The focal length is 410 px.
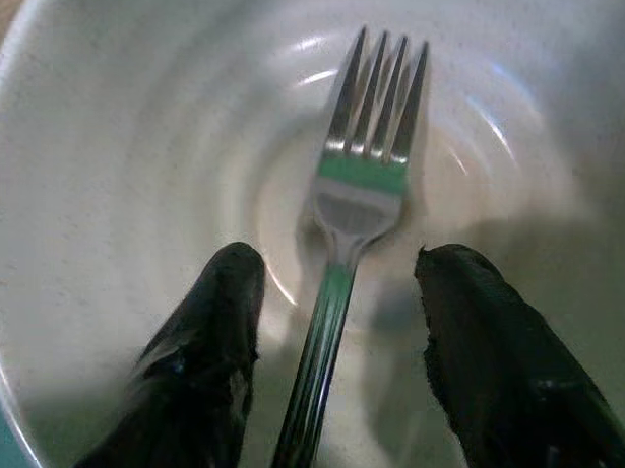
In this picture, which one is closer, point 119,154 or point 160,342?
point 160,342

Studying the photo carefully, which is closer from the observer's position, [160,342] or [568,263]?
[160,342]

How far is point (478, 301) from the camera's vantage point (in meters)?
0.073

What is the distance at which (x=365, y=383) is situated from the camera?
115 millimetres

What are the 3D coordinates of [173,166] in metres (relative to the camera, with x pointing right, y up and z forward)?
(-0.038, 0.019, 0.114)

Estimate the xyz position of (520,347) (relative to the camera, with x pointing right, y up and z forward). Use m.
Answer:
(0.032, -0.017, 0.062)

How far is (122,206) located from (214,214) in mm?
25

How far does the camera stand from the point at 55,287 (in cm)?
9.5

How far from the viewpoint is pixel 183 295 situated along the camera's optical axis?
0.377 ft

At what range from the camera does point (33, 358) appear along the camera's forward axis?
89mm

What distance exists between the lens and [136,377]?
66 mm

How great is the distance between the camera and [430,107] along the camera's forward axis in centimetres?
11.9

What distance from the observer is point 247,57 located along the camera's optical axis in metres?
0.111

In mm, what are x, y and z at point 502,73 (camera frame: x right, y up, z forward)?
(52, 44, 111)

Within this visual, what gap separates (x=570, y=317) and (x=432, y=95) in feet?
0.232

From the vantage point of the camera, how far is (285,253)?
12.6 cm

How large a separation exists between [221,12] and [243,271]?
0.210ft

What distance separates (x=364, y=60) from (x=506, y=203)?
0.190 feet

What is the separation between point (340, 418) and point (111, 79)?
4.01 inches

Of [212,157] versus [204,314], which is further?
[212,157]
